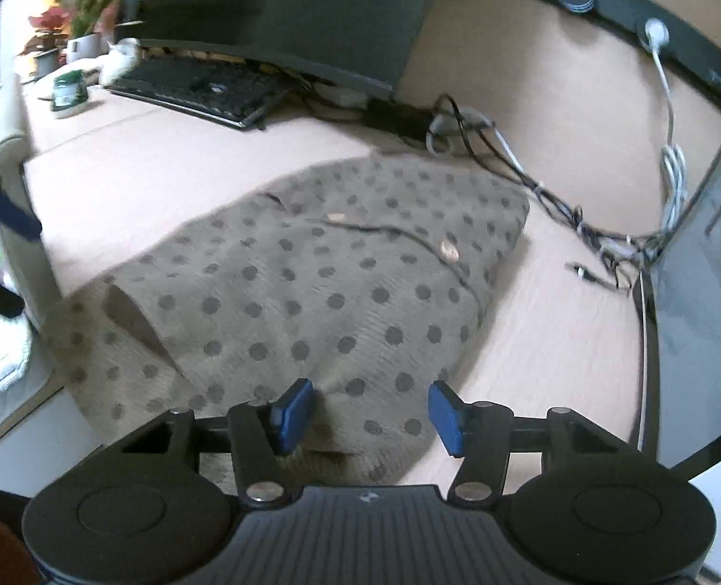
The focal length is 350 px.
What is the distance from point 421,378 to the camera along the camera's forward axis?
184 mm

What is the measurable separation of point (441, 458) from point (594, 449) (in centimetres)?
12.3

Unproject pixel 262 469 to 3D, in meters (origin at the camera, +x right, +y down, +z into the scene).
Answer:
(-0.020, 0.035, 0.063)

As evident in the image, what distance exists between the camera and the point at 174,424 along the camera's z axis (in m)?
0.08

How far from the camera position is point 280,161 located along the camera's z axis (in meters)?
0.37

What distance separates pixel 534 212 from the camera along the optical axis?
407mm

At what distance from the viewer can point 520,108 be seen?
0.39m

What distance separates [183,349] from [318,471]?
0.287 feet

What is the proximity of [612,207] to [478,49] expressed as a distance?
0.28 m

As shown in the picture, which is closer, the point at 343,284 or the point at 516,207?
the point at 343,284

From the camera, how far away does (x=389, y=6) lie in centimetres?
30.4

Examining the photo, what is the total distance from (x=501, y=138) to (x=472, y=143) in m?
0.05

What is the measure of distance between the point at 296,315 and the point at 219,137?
0.33 m

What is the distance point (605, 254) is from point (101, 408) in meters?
0.51

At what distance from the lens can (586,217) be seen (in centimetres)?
38.7

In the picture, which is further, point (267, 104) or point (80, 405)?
point (267, 104)

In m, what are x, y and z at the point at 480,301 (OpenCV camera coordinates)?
(0.080, 0.006, 0.229)

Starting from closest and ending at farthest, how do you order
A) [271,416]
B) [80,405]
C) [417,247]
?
[271,416] < [80,405] < [417,247]

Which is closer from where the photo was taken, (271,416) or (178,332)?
(271,416)

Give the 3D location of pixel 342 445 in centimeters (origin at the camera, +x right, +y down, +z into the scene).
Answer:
(-0.9, 7.2, 15.7)

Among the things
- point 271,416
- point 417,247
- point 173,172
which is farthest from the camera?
point 173,172

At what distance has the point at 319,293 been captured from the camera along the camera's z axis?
19.5cm

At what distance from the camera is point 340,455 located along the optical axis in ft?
0.52
